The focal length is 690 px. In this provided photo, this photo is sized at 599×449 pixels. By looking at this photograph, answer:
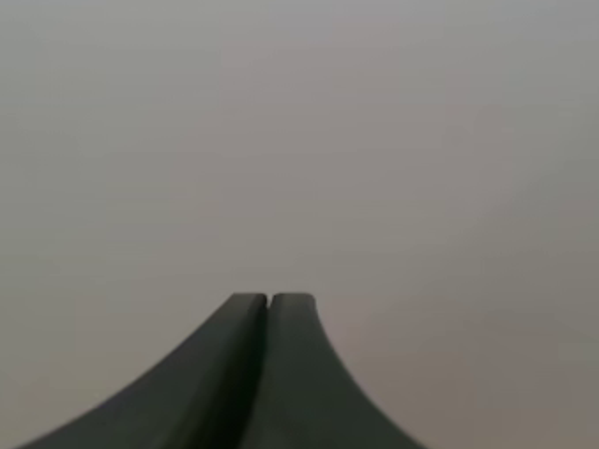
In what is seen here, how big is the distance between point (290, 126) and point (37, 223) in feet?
0.627

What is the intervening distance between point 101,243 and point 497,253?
0.983 ft

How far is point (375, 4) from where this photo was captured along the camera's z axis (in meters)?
0.478

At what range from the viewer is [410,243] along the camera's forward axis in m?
0.530

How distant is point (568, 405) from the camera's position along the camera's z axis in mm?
571

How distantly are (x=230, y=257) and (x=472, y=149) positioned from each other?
0.201m

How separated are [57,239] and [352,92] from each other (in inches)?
9.28

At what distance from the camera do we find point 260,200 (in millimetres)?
512

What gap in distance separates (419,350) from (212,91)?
0.844 feet

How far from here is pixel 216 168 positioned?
0.503 metres

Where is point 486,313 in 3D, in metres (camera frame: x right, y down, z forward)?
(0.150, 0.070, 0.549)

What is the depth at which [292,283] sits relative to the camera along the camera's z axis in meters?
0.528

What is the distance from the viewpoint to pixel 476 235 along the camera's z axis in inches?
21.04

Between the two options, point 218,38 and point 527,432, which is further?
point 527,432

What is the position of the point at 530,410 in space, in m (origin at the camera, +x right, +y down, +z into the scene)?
(0.190, 0.152, 0.569)

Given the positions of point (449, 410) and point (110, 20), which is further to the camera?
point (449, 410)

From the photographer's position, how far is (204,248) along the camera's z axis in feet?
1.695

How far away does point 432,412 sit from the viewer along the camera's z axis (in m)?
0.561

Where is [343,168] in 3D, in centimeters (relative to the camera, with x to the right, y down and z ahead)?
(3.4, -4.2, 51.3)

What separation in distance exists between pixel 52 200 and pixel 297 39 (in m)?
0.207
